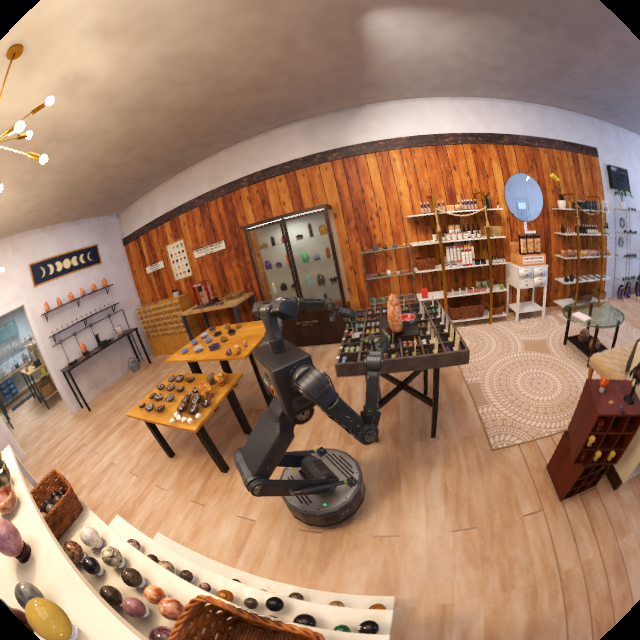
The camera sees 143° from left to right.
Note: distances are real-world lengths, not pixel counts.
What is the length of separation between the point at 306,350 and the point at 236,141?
3377mm

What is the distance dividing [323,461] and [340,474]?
6.36 inches

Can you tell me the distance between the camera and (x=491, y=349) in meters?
2.511

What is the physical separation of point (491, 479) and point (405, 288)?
2760mm

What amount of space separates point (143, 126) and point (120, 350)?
424.6cm

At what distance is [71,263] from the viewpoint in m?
3.067

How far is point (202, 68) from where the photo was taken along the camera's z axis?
123.6 cm

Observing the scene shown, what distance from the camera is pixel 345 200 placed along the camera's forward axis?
10.555 feet

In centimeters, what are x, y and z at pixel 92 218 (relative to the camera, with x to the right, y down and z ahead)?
(-463.1, -206.6, 345.3)

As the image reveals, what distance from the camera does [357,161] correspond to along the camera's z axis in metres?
2.970

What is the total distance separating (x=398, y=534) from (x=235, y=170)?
4.573 m

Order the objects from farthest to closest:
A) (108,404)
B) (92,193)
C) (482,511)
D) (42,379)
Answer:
(42,379)
(108,404)
(92,193)
(482,511)

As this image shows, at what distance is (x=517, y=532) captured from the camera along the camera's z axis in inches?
29.68

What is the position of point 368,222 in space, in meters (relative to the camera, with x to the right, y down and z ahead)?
(0.662, -1.330, 3.280)

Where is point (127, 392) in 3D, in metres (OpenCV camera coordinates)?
(-3.263, 1.229, 3.364)

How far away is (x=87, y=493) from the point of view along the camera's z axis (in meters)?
1.357

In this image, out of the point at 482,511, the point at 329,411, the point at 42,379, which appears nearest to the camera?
the point at 329,411

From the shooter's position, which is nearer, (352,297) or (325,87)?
(325,87)

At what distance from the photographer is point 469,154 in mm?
2552

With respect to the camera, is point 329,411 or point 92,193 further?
point 92,193

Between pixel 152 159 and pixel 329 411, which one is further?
pixel 152 159

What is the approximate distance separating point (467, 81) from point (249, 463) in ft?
14.019

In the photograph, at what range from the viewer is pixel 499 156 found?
2430 millimetres
